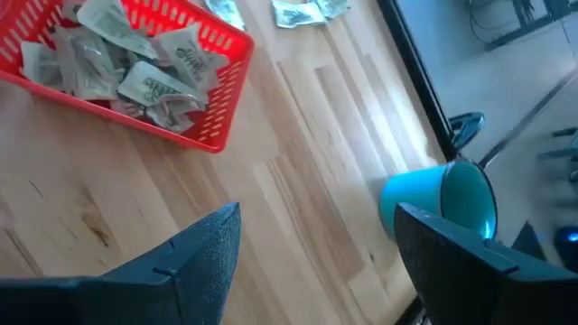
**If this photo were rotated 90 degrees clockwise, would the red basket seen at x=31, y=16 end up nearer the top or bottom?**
top

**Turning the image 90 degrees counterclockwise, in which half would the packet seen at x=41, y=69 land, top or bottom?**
bottom

